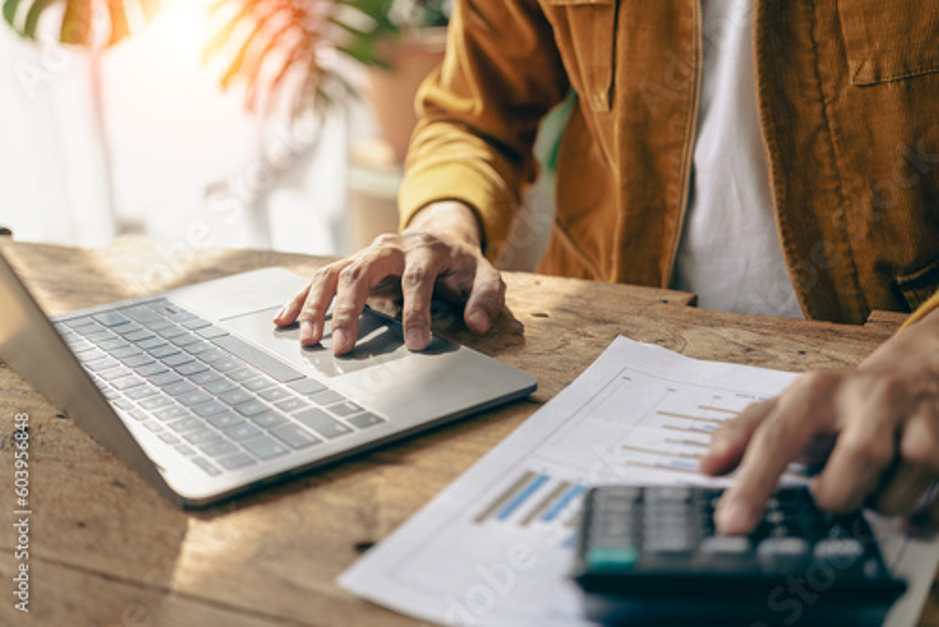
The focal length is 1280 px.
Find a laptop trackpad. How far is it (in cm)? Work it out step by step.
Location: (322, 355)
Opposite edges: (222, 323), (453, 350)
Size in pixels = sqrt((453 - 222)**2 + (350 - 323)**2) = 233 px
Physical size ~ 15.0 cm
Distance = focal length * physical size / size in pixels = 1280 * 15.0 / 233 = 82.4 cm
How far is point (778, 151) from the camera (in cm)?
104.2
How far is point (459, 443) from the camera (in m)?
0.714
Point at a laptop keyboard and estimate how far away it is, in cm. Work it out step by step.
Location: (207, 385)
Opposite edges: (57, 325), (380, 423)
Size in pixels = sqrt((380 - 57)**2 + (423 - 325)**2) = 338 px
Physical size ~ 20.0 cm
Distance = focal length * physical size / size in pixels = 1280 * 20.0 / 338 = 75.7 cm
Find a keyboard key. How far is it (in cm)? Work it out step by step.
Location: (260, 359)
Opposite edges: (215, 338), (303, 378)
Size in pixels = sqrt((303 - 215)**2 + (378 - 338)**2) = 97 px
Physical size ~ 6.0 cm
Distance = focal length * physical size / size in pixels = 1280 * 6.0 / 97 = 79.2 cm
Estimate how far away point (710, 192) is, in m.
1.130
